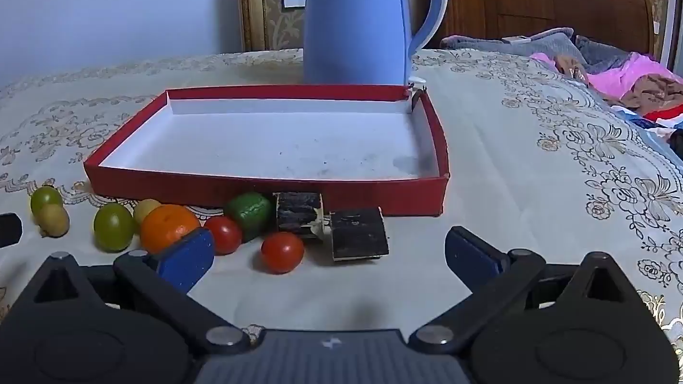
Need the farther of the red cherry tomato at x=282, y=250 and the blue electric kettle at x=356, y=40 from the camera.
The blue electric kettle, I'd say.
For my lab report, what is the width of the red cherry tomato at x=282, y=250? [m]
Best guess: 0.027 m.
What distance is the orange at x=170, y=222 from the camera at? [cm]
About 21.8 cm.
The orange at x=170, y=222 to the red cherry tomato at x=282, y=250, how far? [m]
I'd say 0.078 m.
